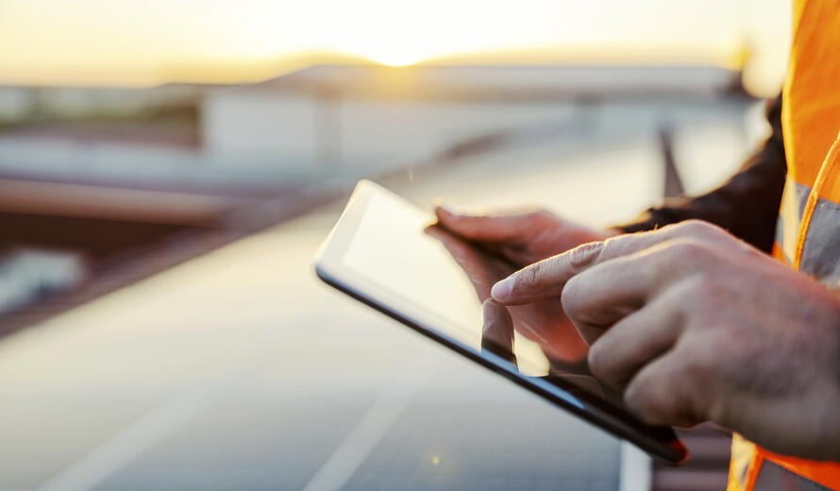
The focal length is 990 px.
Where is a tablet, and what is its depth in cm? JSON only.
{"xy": [454, 311], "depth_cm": 51.7}
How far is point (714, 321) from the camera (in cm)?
40.0
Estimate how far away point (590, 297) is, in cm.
42.4
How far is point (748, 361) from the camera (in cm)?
39.9
